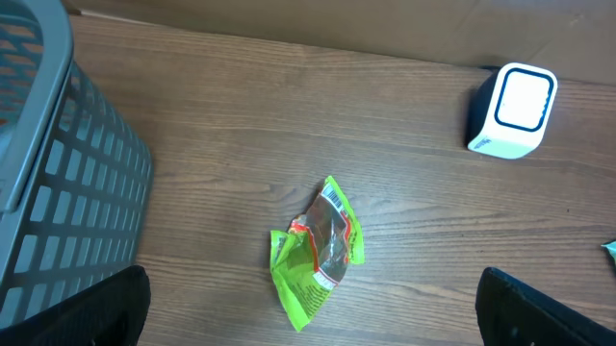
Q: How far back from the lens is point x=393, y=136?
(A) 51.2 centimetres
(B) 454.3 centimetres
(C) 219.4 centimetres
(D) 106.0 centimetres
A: (A) 51.2 centimetres
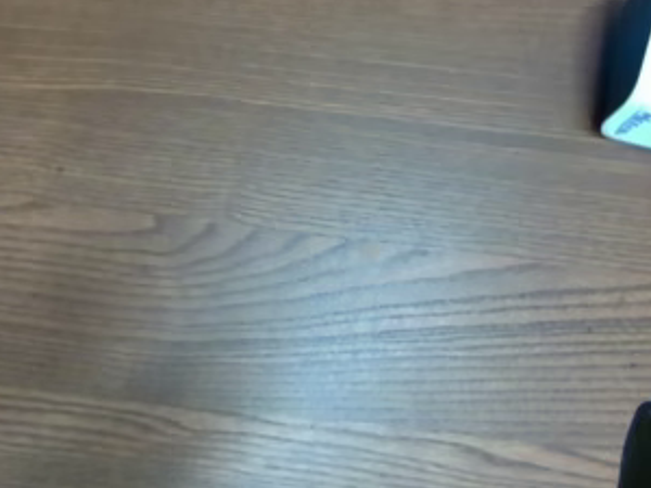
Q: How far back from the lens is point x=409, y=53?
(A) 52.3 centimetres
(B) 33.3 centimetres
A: (A) 52.3 centimetres
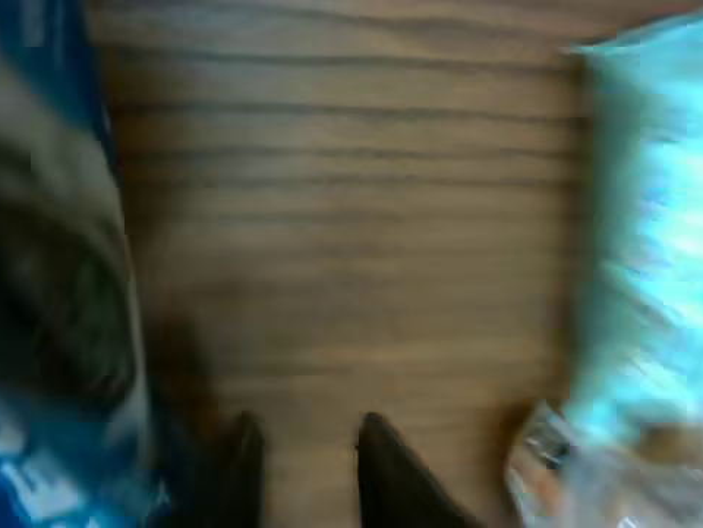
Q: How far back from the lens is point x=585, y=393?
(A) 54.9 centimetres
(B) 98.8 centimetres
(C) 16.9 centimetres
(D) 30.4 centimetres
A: (C) 16.9 centimetres
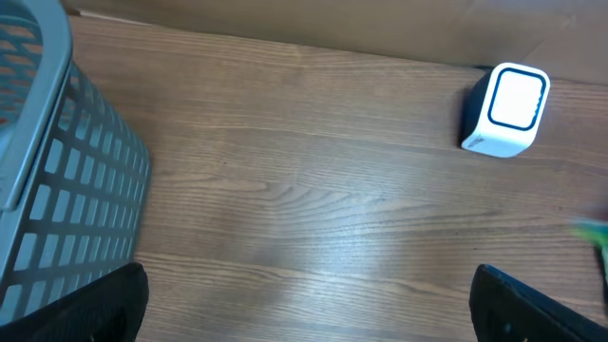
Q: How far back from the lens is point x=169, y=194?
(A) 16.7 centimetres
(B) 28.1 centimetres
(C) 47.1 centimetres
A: (C) 47.1 centimetres
